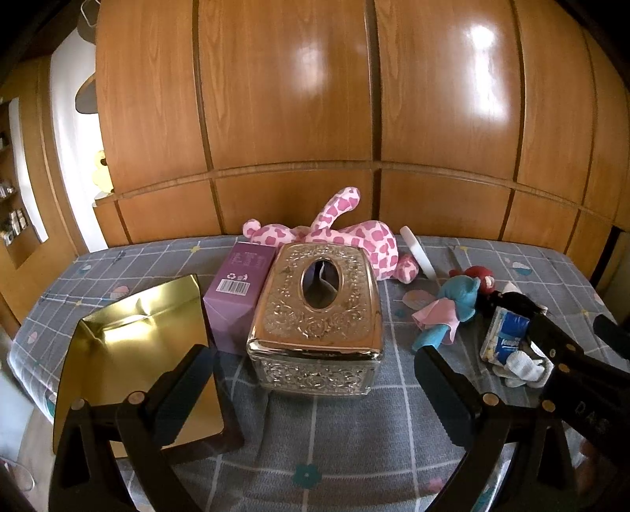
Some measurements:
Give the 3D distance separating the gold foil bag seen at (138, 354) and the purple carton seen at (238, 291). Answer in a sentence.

They're about 22.4 centimetres apart.

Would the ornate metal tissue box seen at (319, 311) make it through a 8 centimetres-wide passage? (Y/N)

N

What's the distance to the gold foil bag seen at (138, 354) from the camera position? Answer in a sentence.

It's about 29.0 centimetres away.

